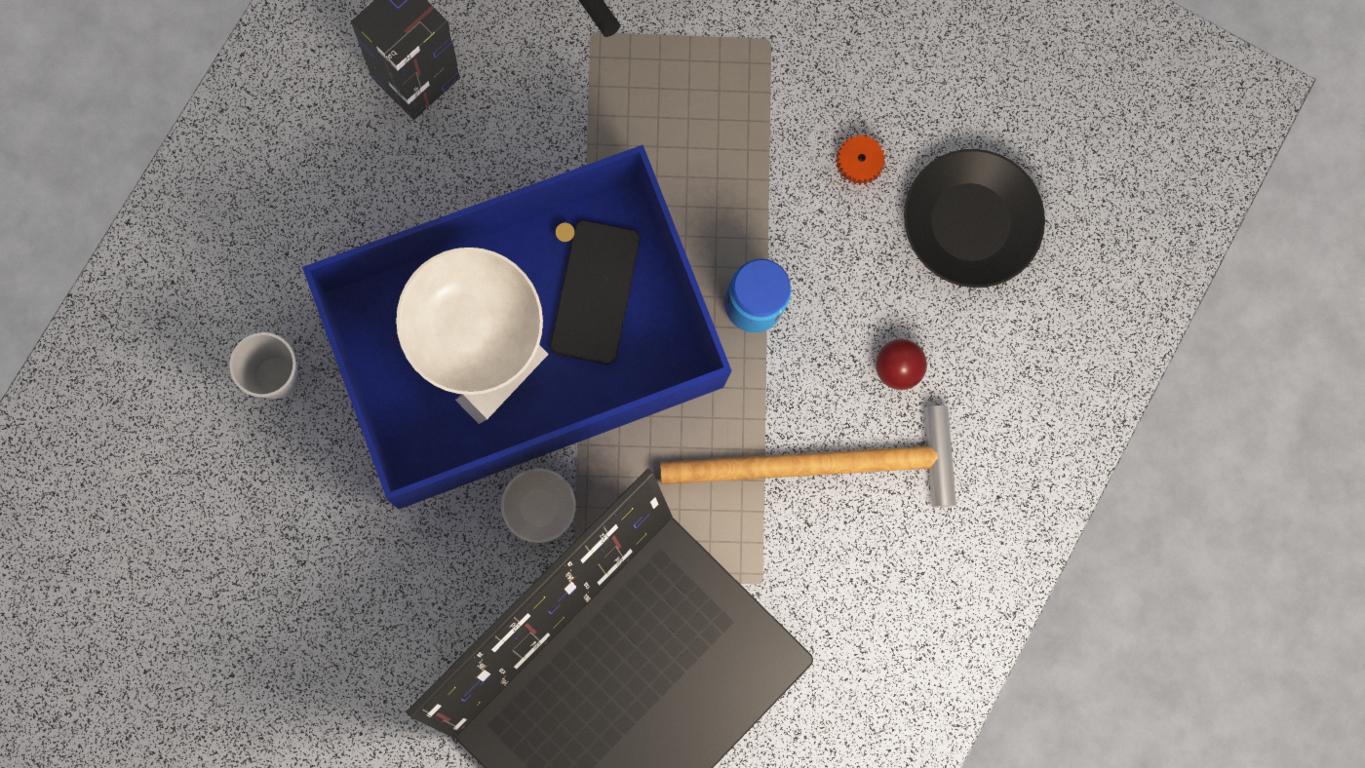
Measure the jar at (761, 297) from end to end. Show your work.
Physical size ≈ 6.4 cm
Opposite edges: (729, 285), (785, 306)
Size in pixels = sqrt((785 - 729)^2 + (306 - 285)^2) = 60 px
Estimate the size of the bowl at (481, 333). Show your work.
Physical size ≈ 15.2 cm
Opposite edges: (417, 269), (521, 372)
Size in pixels = sqrt((521 - 417)^2 + (372 - 269)^2) = 146 px
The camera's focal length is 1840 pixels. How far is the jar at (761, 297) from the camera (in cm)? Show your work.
Distance from the camera = focal length * physical size / size in pixels = 1840 * 6.4 / 60 = 196.3 cm
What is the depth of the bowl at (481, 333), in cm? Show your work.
Distance from the camera = focal length * physical size / size in pixels = 1840 * 15.2 / 146 = 191.6 cm
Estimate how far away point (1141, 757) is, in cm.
288.1
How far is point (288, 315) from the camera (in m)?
2.03
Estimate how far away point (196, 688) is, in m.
1.97
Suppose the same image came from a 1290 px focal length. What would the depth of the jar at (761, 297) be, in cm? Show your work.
Distance from the camera = focal length * physical size / size in pixels = 1290 * 6.4 / 60 = 137.6 cm
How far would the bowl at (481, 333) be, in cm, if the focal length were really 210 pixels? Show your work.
Distance from the camera = focal length * physical size / size in pixels = 210 * 15.2 / 146 = 21.9 cm
